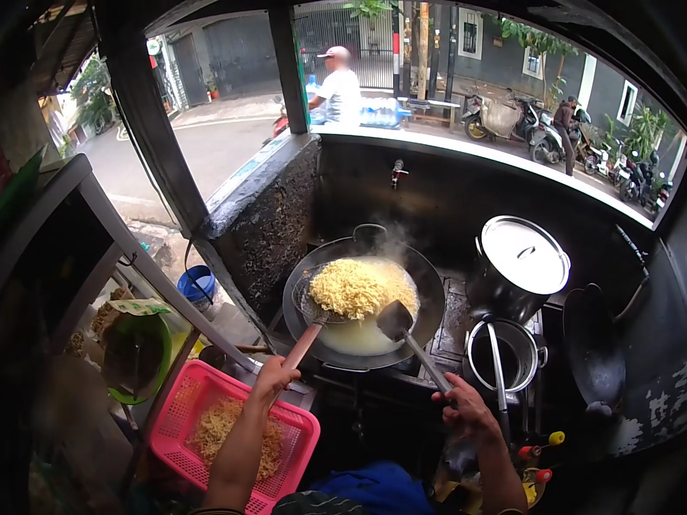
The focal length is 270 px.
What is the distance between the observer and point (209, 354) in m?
0.709

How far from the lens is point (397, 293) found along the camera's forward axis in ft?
2.657

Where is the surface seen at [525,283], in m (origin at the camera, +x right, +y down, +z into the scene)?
(0.519, 0.068, 0.619)

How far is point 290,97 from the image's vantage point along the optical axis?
78.1cm

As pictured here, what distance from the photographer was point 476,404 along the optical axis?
1.145ft

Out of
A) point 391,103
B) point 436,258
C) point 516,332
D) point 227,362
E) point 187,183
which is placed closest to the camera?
point 187,183

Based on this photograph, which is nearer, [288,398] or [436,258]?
[288,398]

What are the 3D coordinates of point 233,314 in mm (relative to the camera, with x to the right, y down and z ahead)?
(-783, 408, 1747)

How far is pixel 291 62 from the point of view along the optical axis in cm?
67.3

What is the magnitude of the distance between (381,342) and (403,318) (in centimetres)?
8.8

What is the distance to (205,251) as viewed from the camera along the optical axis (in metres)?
0.614

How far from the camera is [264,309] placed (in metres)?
0.805

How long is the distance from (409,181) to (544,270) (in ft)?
1.804

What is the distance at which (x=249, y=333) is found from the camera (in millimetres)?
1613

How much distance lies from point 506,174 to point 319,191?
0.775 m

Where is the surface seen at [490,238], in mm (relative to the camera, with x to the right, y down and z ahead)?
(445, -60, 711)

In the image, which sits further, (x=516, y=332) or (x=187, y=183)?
(x=516, y=332)

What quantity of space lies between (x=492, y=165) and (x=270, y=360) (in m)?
1.046

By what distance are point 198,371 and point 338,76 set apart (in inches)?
89.22

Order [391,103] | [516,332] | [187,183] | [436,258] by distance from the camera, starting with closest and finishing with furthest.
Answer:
[187,183] → [516,332] → [436,258] → [391,103]

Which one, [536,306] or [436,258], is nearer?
[536,306]

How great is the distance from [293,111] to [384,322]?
2.478 ft

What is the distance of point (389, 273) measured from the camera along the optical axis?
0.859 m
